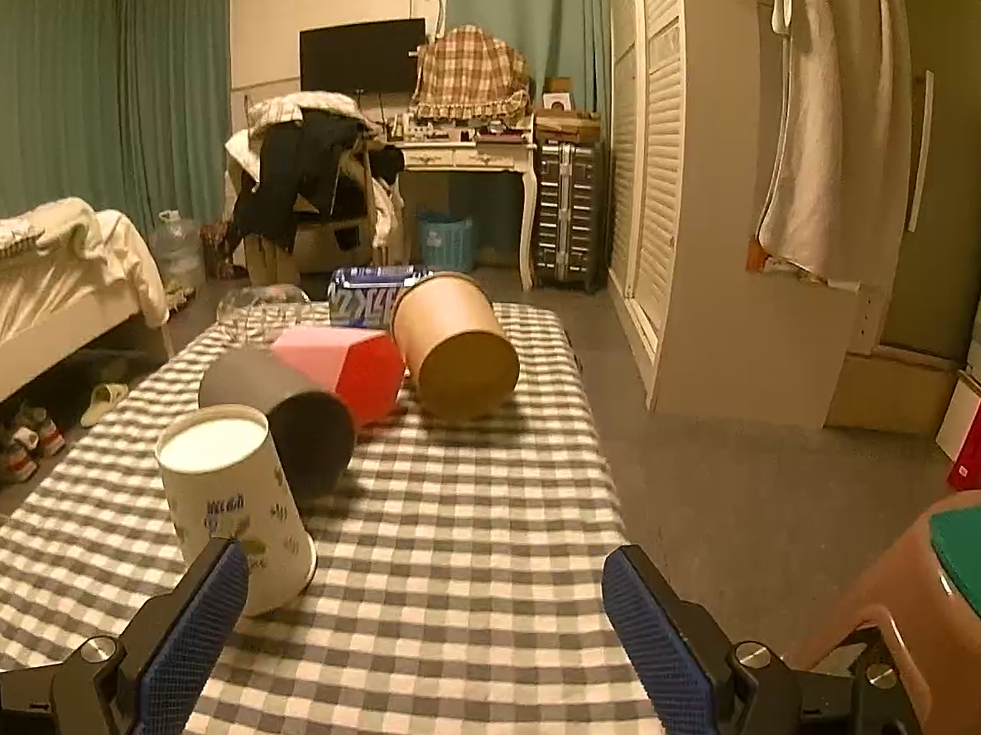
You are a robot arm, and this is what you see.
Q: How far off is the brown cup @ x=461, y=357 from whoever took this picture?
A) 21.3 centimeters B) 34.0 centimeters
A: B
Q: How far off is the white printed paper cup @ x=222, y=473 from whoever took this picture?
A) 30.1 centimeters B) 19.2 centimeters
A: B
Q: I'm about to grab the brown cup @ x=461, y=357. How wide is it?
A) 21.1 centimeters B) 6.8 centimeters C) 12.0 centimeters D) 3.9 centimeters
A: B
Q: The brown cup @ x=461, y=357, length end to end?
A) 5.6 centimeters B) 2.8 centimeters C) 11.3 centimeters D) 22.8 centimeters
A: C
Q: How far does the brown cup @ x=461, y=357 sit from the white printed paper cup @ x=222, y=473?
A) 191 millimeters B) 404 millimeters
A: A
